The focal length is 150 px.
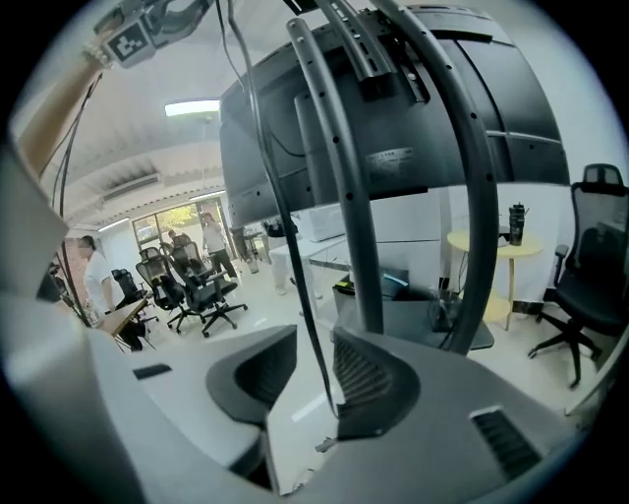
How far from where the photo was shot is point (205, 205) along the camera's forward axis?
4046 millimetres

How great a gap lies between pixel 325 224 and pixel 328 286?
46.67 inches

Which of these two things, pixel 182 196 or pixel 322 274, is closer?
pixel 322 274

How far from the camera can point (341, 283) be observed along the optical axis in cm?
103.8

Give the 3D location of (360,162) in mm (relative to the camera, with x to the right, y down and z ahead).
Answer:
(74, -135, 210)

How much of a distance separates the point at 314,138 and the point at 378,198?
0.672 feet

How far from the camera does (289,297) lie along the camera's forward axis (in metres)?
2.039

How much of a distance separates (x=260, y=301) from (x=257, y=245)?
7.504 feet

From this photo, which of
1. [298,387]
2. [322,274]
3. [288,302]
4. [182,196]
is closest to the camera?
[298,387]

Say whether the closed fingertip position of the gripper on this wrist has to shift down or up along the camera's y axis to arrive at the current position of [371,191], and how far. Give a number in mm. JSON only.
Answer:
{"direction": "up", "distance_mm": 174}

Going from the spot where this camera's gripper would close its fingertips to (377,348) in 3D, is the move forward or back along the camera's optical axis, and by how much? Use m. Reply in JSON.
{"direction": "back", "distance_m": 0.038}

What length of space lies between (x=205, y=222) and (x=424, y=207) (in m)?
3.602

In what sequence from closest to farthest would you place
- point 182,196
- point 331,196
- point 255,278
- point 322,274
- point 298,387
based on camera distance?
point 331,196 → point 298,387 → point 322,274 → point 255,278 → point 182,196

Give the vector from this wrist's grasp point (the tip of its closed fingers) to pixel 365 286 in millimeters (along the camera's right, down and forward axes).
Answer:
(102, 16, 152)

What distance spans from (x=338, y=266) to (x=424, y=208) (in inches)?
69.76

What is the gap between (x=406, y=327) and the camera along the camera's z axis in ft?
1.240

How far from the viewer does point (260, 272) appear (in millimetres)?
3317

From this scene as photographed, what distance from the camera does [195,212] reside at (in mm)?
3973

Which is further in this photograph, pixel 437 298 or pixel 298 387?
pixel 298 387

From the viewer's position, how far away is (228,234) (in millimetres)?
4210

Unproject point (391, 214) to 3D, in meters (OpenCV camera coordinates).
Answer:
(0.560, -0.247, 0.974)

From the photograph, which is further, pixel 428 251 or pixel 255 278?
pixel 255 278

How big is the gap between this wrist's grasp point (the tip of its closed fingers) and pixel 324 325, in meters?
1.364

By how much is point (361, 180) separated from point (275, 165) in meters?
0.295

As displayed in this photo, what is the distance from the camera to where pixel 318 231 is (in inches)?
45.82

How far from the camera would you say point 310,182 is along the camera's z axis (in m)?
0.357

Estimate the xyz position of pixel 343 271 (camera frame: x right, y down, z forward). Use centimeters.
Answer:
(51.0, 37.2, 243.5)
